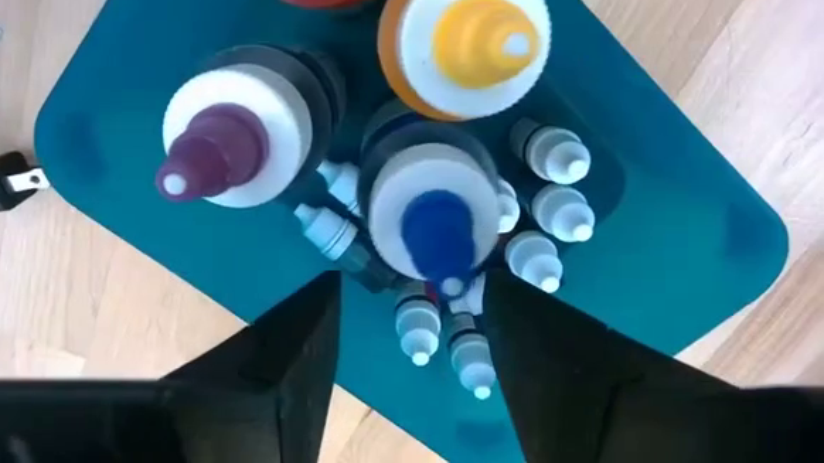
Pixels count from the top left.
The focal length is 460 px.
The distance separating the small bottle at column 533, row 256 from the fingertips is 6 centimeters.
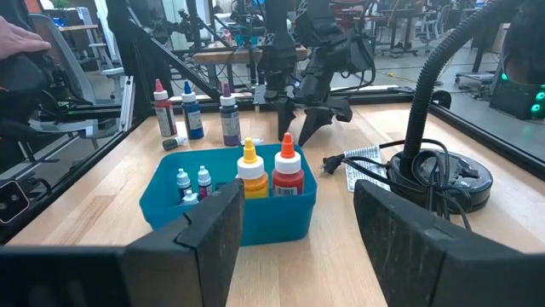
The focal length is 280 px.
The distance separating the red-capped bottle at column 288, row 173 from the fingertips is 17 centimeters.
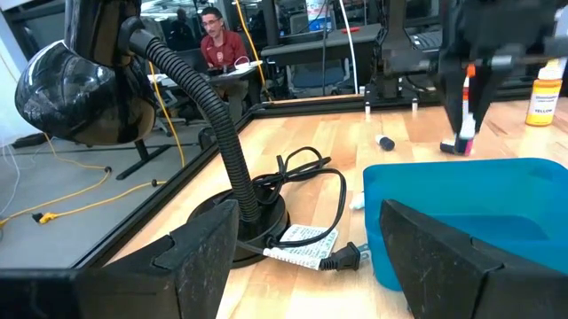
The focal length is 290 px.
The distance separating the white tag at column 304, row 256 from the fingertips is 18 centimeters.
